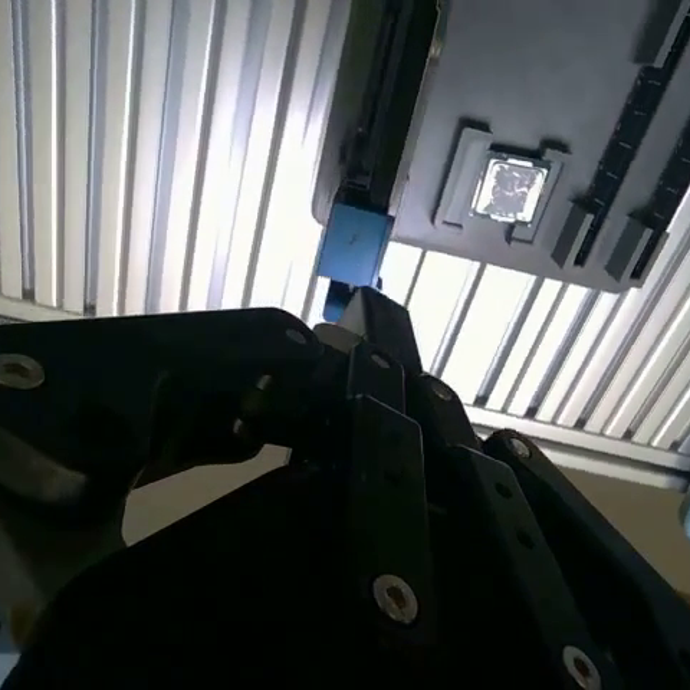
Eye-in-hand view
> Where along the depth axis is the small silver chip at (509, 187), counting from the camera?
Depth: 0.313m.
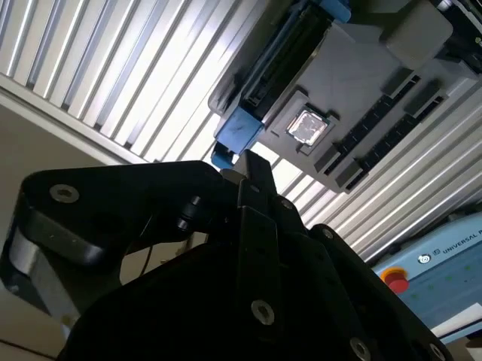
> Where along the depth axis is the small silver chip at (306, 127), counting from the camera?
Depth: 0.327m.
